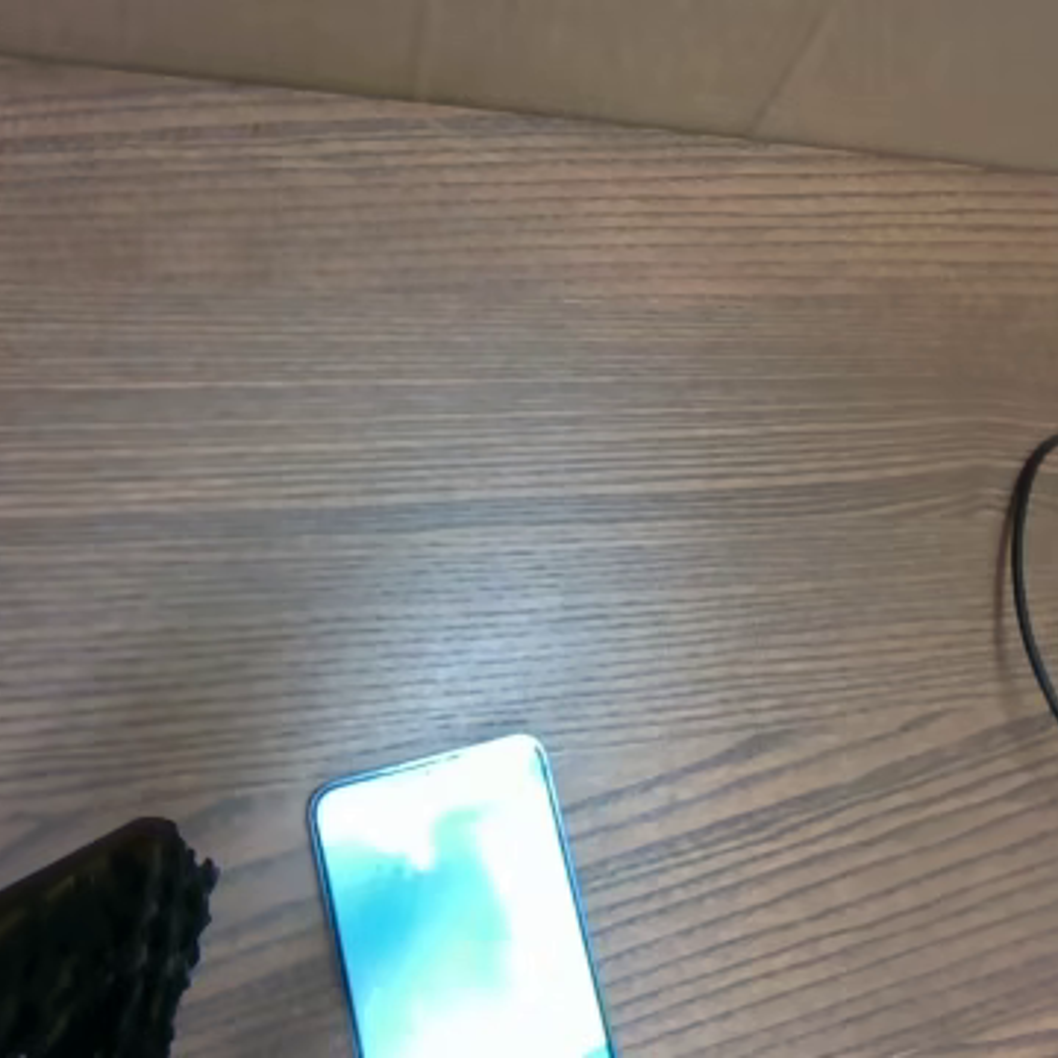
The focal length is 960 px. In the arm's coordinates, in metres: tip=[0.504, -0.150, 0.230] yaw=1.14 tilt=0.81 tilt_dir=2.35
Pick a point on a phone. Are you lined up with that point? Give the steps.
Phone: pixel (439, 836)
Spot straight below the gripper: (407, 826)
Gap right in the image ≈ 0.010 m
Gap up in the image ≈ -0.002 m
Image right, in the arm's axes = (cos(yaw), sin(yaw)) = (cos(1.14), sin(1.14)) = (0.418, 0.909)
Image up, in the arm's axes = (-sin(yaw), cos(yaw)) = (-0.909, 0.418)
Move = gap right · image right + gap up · image up = 0.010 · (0.418, 0.909) + (-0.002) · (-0.909, 0.418) = (0.006, 0.008) m
New position = tip + move = (0.504, -0.150) + (0.006, 0.008) = (0.510, -0.142) m
Distance to move = √(0.006² + 0.008²) = 0.010 m
Lined up (within 0.02 m)? 0.010 < 0.02, so yes
